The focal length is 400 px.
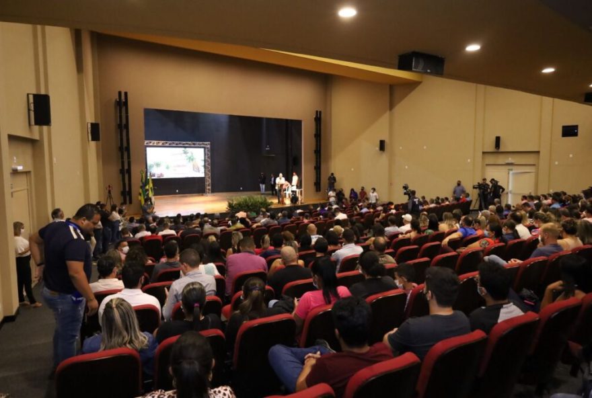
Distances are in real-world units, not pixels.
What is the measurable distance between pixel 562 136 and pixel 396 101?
6622 mm

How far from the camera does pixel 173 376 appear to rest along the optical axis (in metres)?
1.67

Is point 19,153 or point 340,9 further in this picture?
point 19,153

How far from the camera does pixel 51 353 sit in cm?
407

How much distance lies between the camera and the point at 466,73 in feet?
23.0

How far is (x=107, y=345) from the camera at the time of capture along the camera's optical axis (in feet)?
7.48

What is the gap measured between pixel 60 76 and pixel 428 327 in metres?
9.96

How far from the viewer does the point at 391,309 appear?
3.12 m

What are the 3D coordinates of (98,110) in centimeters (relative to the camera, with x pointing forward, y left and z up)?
(1335, 651, 292)

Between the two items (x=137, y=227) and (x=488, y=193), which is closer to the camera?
(x=137, y=227)

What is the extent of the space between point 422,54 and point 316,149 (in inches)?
550

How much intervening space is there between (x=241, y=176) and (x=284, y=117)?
5004 mm

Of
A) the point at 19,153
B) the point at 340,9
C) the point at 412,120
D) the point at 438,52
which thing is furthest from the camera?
the point at 412,120

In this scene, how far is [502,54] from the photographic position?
18.8ft

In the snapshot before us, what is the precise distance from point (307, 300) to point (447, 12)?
3063mm

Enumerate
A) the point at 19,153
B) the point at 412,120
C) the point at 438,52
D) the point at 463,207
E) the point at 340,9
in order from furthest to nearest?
the point at 412,120 → the point at 463,207 → the point at 19,153 → the point at 438,52 → the point at 340,9

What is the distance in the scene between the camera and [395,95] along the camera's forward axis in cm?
1827

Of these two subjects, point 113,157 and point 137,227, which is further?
point 113,157

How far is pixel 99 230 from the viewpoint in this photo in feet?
29.0

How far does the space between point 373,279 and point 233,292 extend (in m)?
1.55

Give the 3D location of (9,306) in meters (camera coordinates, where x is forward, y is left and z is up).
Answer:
(5.05, 3.57, -1.34)

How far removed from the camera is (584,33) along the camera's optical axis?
4.76 meters

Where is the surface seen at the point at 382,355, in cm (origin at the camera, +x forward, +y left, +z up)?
(195, -42, -75)
